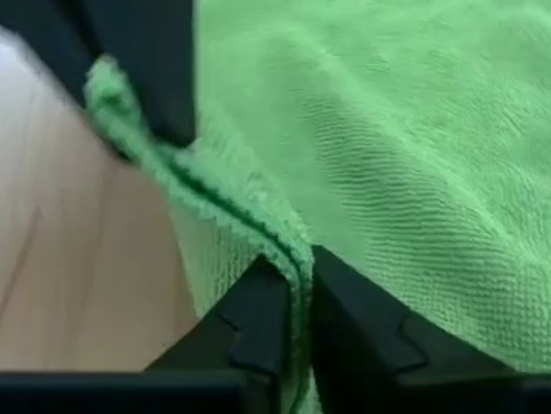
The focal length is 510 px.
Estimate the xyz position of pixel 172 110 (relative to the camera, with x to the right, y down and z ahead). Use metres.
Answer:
(-0.018, -0.017, 0.087)

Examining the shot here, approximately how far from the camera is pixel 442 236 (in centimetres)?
15.0

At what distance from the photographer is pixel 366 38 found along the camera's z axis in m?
0.23

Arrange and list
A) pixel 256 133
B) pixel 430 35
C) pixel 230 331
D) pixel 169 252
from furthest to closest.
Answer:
pixel 430 35 > pixel 256 133 > pixel 169 252 > pixel 230 331

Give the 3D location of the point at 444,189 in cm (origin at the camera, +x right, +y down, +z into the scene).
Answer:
(5.2, -0.5, 15.9)

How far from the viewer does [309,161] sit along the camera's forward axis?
179 millimetres

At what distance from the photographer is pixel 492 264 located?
141 millimetres

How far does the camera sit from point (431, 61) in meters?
0.21

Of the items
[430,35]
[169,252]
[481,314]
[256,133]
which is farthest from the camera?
[430,35]

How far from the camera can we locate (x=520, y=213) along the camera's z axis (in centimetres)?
16.0

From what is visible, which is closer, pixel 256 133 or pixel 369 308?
pixel 369 308

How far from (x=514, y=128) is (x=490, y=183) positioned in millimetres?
31

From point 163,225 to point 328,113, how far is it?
0.240ft

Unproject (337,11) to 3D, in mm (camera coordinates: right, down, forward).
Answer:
(30, -94, 241)

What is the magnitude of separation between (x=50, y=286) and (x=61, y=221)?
27 mm

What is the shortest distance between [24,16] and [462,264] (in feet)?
0.40

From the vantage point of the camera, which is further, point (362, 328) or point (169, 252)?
point (169, 252)

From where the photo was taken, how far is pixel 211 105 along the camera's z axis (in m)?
0.20

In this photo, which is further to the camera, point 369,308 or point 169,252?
point 169,252

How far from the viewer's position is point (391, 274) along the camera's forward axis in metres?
0.15

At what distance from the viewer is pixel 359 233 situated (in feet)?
0.52

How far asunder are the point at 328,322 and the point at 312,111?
4.69 inches
